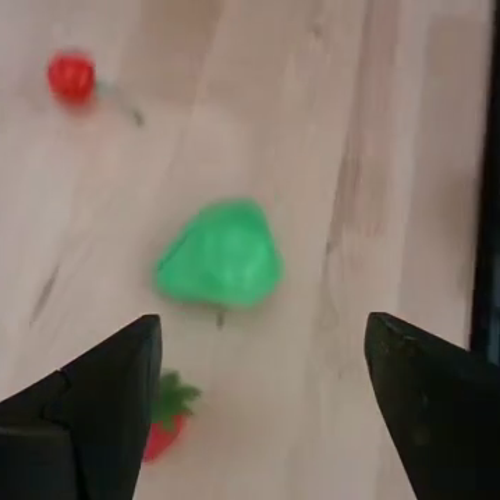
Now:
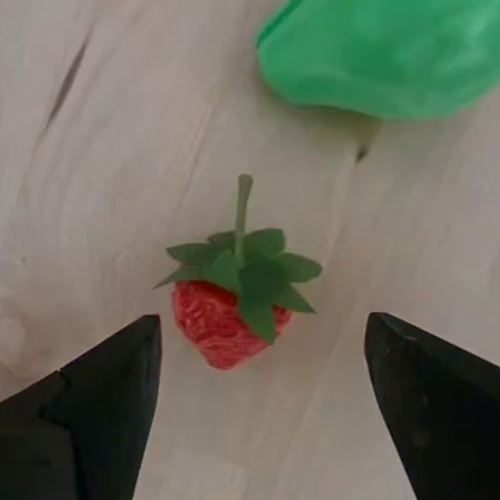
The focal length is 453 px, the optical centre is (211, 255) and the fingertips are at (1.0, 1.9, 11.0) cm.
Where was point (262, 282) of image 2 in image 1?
[168, 401]
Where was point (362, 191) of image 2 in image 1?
[223, 345]
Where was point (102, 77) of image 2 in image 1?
[67, 289]
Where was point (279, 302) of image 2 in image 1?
[176, 414]
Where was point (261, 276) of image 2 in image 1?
[168, 398]
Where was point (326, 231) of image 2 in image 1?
[206, 369]
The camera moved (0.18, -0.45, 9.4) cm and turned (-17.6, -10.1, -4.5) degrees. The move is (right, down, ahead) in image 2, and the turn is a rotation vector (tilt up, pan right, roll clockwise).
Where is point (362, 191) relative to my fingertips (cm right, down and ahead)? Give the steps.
Match in image 1: (223, 345)
Lens distortion: small
Without the rotation = (223, 345) rotated by (17.6, 10.1, 4.5) degrees = (302, 209)
Parallax in x = 302 − 362 = -60 px
Pixels from centre = 302 − 211 = 91 px
Depth = (focal length × move right − pixels from centre × move ahead) / parallax = (453 × 0.18 − 91 × 9.4) / (-60) = (81.54 − 855.4) / (-60) = -773.86 / (-60) = 12.9 cm
Right of the camera = (x − centre x) × depth / focal length = (362 − 211) × 12.9 / 453 = 4.3 cm
Down from the camera = (y − centre y) × depth / focal length = (191 − 255) × 12.9 / 453 = -1.8 cm
Offset = (right, down, depth) − fingertips = (4.3, -1.8, 12.9) − (1.0, 1.9, 11.0) = (3.3, -3.7, 1.9) cm
Would the fingertips close on that exact spot? no
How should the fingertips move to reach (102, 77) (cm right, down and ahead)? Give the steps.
Match in image 1: (67, 289)
Lens distortion: small
Without the rotation = (67, 289) rotated by (17.6, 10.1, 4.5) degrees = (152, 141)
Parallax in y = 141 − 77 = 64 px
Pixels from centre = 141 − 255 = -114 px
Depth = (focal length × move down − pixels from centre × move ahead) / parallax = (453 × (-0.45) − (-114) × 9.4) / 64 = (-203.85 − (-1071.6)) / 64 = 867.75 / 64 = 13.6 cm
Right of the camera = (x − centre x) × depth / focal length = (102 − 211) × 13.6 / 453 = -3.3 cm
Down from the camera = (y − centre y) × depth / focal length = (77 − 255) × 13.6 / 453 = -5.3 cm
Offset = (right, down, depth) − fingertips = (-3.3, -5.3, 13.6) − (1.0, 1.9, 11.0) = (-4.3, -7.2, 2.6) cm
Would the fingertips close on that exact spot? no
